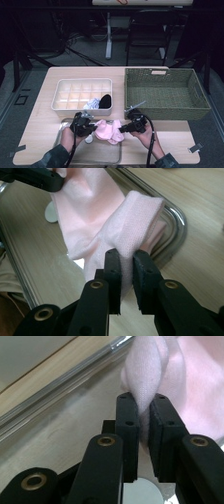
The 3D distance between the fabric @ 212,367 and the spot at pixel 203,362 comes to 0.6 centimetres.
In this image, the depth of the fabric @ 212,367 is roughly 12.7 centimetres.
In this image, the depth of the spot at pixel 50,398 is roughly 15.7 centimetres.
The distance between the lens and the spot at pixel 6,379 is 14.5 centimetres.
Looking through the camera, the spot at pixel 144,486 is about 14.0 centimetres away.
From the lens, the spot at pixel 27,466 is about 14.6 centimetres away.
